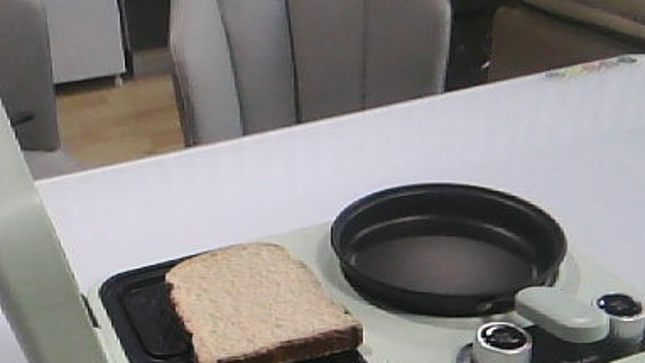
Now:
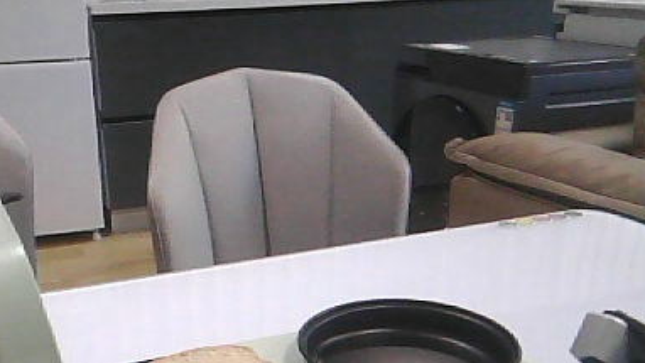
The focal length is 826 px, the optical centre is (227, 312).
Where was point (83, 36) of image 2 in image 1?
out of view
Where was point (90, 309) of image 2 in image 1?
[115, 191]
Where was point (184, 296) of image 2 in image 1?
[212, 173]
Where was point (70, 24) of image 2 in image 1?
out of view
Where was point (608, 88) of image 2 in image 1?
out of view
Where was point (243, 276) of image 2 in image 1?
[273, 147]
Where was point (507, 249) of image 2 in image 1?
[554, 106]
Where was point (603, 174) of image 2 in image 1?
out of view
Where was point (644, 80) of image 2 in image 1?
out of view
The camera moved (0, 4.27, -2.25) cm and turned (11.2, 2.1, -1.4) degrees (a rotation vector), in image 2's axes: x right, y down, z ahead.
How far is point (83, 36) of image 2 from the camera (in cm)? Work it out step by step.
In image 1: out of view, so can't triangulate
Depth ≈ 317.8 cm
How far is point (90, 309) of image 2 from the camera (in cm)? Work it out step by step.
In image 1: (115, 191)
Lens distortion: small
Without the rotation = (115, 191) rotated by (-11.2, -2.1, 1.4) degrees = (86, 350)
Disparity in y = 350 - 309 = 41 px
Pixels from centre = 350 - 312 = 38 px
Depth = (focal length * move down - pixels from centre * move ahead) / disparity = (826 * 4.27 - 38 * (-2.25)) / 41 = (3527.02 - (-85.5)) / 41 = 3612.52 / 41 = 88.1 cm
